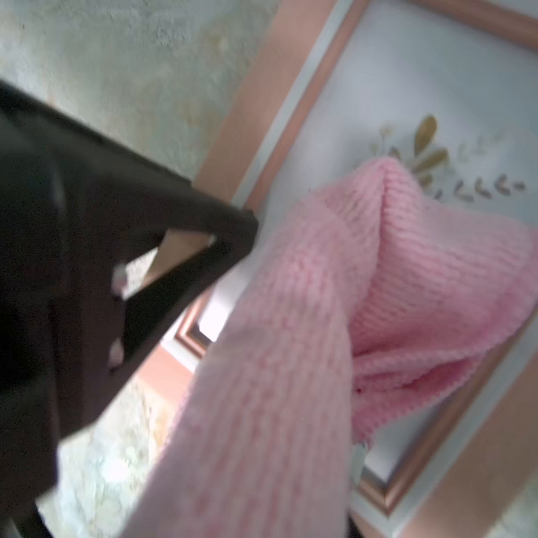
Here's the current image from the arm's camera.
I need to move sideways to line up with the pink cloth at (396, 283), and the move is 3.7 cm to the right.
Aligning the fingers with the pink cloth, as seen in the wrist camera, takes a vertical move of 4.6 cm up.
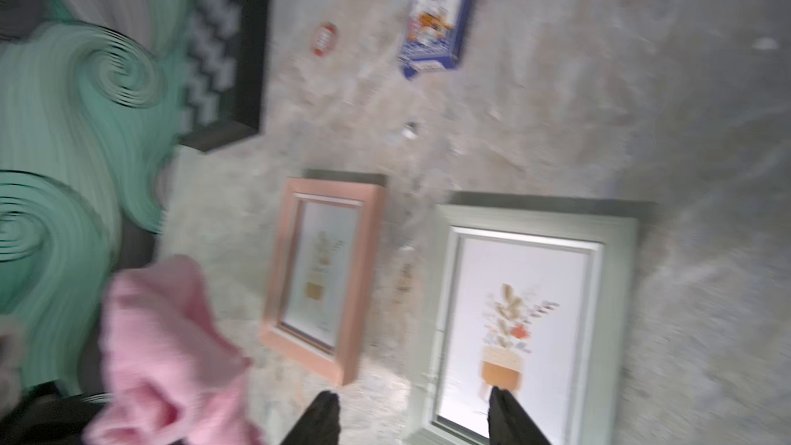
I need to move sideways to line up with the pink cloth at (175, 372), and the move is 13.1 cm to the left.
